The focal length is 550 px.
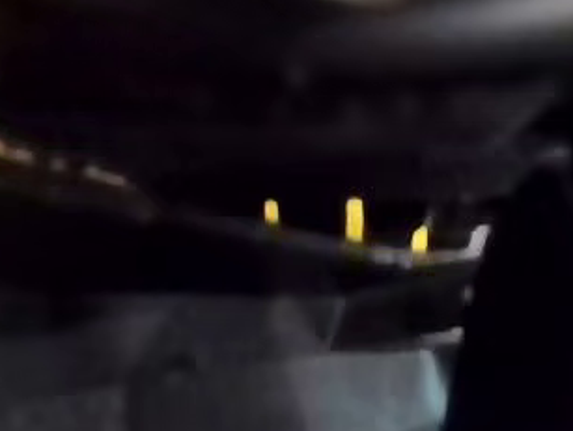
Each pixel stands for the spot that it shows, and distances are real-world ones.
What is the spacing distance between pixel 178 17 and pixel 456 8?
0.023m

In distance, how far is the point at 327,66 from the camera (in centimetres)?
5.1

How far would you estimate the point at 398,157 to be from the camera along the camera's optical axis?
0.206 ft

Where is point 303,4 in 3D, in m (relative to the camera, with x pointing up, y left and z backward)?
(0.017, -0.002, -0.049)

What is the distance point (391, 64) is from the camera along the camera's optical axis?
0.165 feet

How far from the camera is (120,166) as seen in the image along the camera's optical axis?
68 millimetres

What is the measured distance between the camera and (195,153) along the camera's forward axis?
0.207 ft

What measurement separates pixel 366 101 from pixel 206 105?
0.016 metres

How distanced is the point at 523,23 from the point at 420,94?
0.034ft

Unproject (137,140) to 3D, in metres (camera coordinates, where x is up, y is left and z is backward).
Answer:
(0.008, 0.016, -0.063)

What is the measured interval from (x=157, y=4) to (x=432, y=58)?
0.93 inches

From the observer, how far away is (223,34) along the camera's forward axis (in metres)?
0.051

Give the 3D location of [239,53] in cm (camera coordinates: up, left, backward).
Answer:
(1.4, 0.4, -5.2)

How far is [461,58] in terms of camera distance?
0.160ft

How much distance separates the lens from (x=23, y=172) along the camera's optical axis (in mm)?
69

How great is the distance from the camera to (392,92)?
0.174 ft
